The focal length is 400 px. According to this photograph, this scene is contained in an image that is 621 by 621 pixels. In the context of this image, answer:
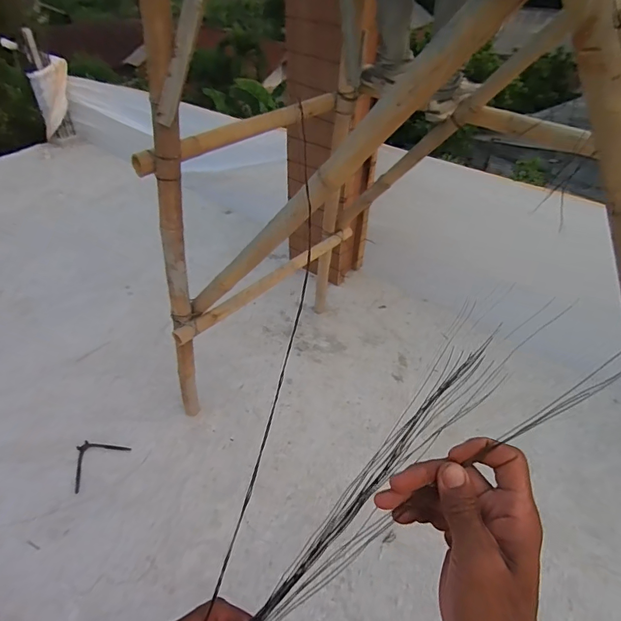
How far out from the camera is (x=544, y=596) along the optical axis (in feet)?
4.684

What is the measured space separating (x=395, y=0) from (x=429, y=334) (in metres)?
1.404

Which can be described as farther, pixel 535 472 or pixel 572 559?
pixel 535 472

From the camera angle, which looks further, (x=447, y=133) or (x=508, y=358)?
(x=508, y=358)

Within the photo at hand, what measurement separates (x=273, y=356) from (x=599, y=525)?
4.918 ft

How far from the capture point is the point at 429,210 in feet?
7.483

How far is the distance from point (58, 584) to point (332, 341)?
4.720ft

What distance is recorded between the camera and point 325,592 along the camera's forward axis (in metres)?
1.313

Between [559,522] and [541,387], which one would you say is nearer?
[559,522]

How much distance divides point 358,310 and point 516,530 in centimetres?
205.6

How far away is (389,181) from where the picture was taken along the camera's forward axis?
1540 millimetres

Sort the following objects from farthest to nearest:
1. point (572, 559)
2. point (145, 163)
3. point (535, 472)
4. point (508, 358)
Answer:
point (508, 358)
point (535, 472)
point (572, 559)
point (145, 163)

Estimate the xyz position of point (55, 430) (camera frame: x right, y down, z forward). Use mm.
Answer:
(-1061, 501, 1679)

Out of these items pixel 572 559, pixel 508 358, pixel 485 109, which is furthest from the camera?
pixel 508 358

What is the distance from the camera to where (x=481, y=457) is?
29.9 cm

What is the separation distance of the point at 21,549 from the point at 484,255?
2.382 meters

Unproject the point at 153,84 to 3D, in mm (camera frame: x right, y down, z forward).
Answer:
(-346, -497, 888)

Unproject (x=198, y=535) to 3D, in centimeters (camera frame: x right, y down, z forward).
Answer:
(-39.7, 79.6, 142.6)

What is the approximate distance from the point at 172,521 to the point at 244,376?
0.679m

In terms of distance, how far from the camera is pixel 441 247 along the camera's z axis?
233.5cm

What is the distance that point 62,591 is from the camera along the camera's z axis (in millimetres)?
1280

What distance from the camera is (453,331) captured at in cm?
208.1

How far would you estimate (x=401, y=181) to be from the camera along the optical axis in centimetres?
223.7
